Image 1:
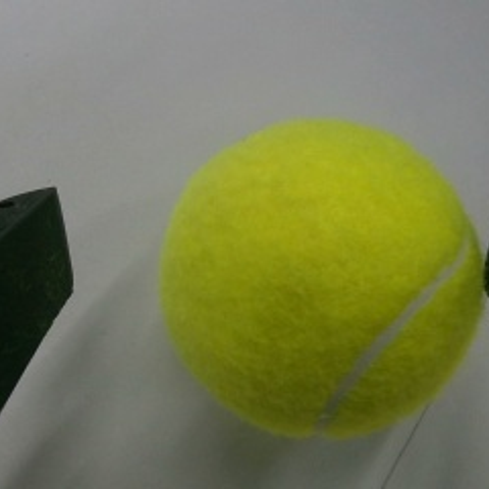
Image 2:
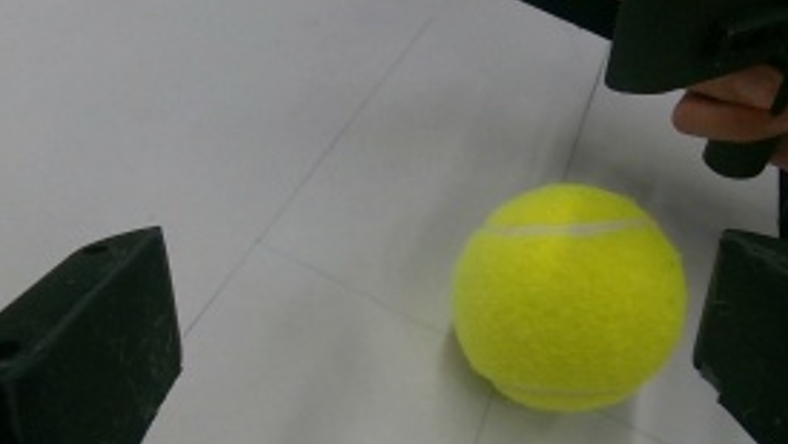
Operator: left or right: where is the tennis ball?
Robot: right
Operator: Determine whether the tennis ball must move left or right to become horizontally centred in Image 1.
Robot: left
